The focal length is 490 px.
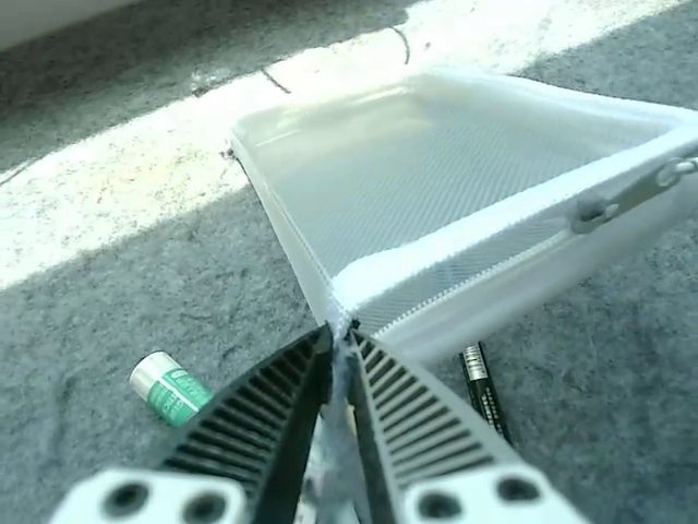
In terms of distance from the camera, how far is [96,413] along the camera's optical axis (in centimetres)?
22.2

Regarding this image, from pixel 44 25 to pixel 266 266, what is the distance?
11.58 inches

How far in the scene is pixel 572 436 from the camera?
199 mm

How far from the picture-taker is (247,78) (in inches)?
13.07

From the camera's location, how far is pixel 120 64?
35.2cm

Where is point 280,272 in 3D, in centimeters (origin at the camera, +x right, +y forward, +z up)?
(-3.5, 25.1, -0.5)

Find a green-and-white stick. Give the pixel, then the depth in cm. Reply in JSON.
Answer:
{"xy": [169, 388], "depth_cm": 20.4}

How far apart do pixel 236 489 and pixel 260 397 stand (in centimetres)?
2.6

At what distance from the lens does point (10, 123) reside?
12.97 inches

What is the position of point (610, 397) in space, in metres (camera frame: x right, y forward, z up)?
(0.108, 0.205, -0.056)

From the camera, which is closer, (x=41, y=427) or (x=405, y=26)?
(x=41, y=427)

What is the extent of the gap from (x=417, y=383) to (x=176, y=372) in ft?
0.465

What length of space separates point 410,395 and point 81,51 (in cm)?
38.5

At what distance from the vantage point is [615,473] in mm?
190

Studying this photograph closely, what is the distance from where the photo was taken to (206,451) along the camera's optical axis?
85 mm

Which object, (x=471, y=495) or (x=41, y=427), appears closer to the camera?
(x=471, y=495)

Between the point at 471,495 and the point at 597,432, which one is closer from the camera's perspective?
the point at 471,495

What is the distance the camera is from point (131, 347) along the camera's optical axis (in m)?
0.237
